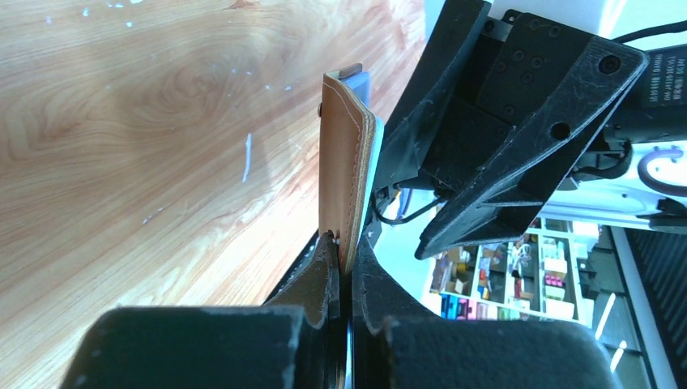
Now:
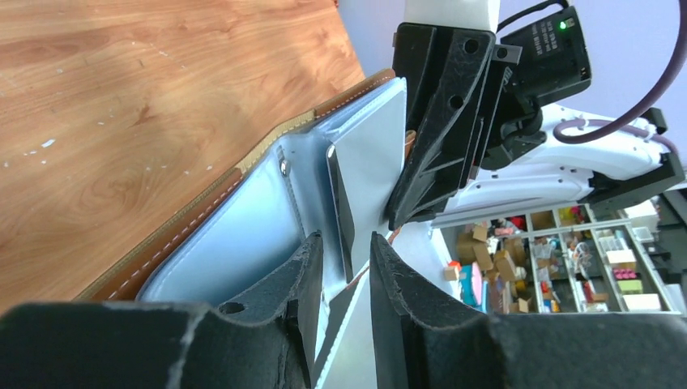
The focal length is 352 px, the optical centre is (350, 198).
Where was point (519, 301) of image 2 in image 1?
[456, 281]
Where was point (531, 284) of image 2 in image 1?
[471, 268]
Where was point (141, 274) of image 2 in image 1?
moved
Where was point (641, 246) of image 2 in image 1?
[575, 261]
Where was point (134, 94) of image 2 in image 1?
out of view
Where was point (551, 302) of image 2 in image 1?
[484, 289]
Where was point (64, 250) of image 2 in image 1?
[134, 153]
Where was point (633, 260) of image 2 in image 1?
[564, 271]
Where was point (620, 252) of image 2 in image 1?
[556, 261]
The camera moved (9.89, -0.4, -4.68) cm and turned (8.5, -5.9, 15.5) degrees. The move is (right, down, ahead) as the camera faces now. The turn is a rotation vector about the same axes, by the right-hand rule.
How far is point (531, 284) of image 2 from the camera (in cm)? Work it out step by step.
In image 1: (471, 268)
Lens distortion: small
Corrected for the turn = (471, 268) rotated by (-8.5, 5.9, -15.5) degrees = (541, 285)
Disparity in x = 541 - 531 = 10 px
Pixels from centre = 541 - 350 = 191 px
Depth = (focal length * move right - pixels from centre * move ahead) / disparity = (352 * 9.89 - 191 * (-4.68)) / 10 = (3481.28 - (-893.88)) / 10 = 4375.16 / 10 = 437.5 cm
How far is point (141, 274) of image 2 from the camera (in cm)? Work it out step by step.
In image 1: it moved, so can't triangulate
Depth by eye: about 8.9 cm
